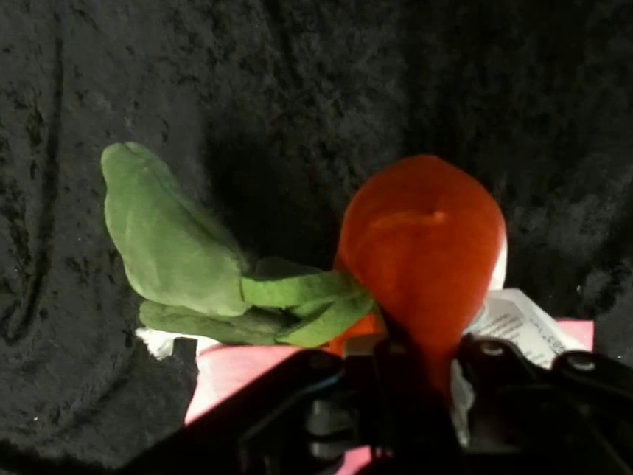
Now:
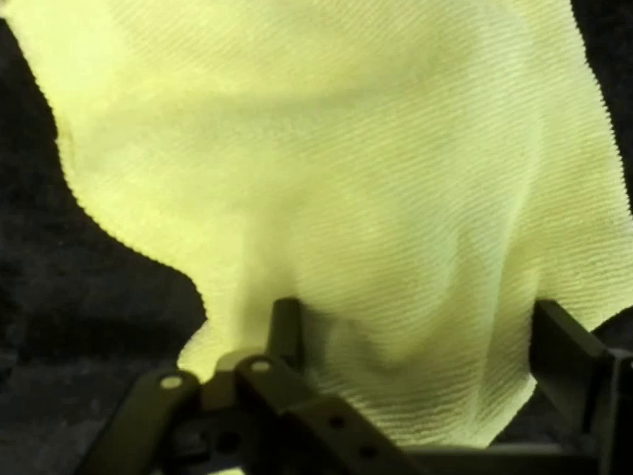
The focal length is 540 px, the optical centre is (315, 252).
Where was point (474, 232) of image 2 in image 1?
out of view
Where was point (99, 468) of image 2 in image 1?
on the gripper
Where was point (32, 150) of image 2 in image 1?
out of view
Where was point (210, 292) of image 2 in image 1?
out of view
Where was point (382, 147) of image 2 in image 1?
out of view
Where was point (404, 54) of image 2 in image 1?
out of view
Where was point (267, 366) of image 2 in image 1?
on the gripper
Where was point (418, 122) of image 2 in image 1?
out of view
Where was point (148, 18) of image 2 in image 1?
out of view
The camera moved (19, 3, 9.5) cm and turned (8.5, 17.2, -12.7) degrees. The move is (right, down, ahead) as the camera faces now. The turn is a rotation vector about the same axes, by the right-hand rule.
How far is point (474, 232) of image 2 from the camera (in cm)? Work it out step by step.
Match in image 1: out of view, so can't triangulate
Depth by eye ≈ 15.1 cm
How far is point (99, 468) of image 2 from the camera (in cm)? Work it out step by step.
Match in image 1: it moves with the camera, so can't triangulate
Depth by eye ≈ 8.8 cm
